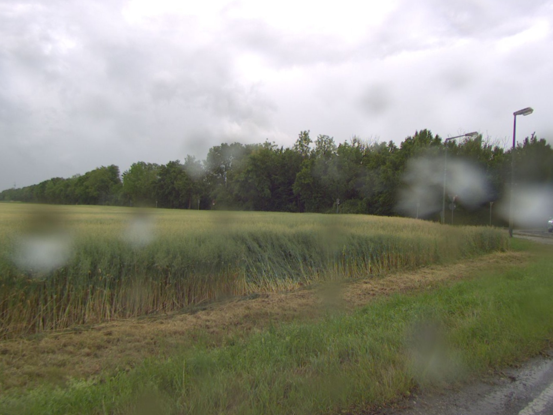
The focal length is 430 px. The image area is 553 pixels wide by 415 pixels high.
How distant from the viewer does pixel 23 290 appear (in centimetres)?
533

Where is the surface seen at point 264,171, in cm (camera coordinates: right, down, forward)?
(-230, -637, 7938)

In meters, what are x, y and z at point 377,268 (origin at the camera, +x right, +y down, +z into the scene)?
(2.52, 1.47, 10.90)

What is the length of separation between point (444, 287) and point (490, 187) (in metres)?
48.2

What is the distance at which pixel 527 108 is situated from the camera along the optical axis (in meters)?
21.7

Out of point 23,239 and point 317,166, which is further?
point 317,166

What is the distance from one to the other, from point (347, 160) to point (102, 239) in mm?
60609

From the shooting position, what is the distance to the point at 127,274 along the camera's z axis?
689 centimetres

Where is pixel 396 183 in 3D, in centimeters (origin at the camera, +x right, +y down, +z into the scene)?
(1567, -303, 5766)

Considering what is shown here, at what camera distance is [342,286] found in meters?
9.25

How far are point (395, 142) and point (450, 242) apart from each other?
177 ft

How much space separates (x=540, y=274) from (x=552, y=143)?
166 feet

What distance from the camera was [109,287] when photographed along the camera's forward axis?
635 cm

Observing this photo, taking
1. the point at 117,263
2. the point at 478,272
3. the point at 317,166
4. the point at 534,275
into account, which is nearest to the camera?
the point at 117,263

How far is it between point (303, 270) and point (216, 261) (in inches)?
101

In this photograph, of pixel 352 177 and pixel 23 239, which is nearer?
pixel 23 239

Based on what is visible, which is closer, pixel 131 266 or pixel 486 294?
pixel 131 266

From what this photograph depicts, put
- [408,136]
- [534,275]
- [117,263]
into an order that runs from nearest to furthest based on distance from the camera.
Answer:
[117,263]
[534,275]
[408,136]

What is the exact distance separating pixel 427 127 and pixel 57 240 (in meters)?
58.0

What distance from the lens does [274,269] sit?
31.1ft

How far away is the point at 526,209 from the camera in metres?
51.9

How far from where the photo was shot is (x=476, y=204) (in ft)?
177

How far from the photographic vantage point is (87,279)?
20.8 feet
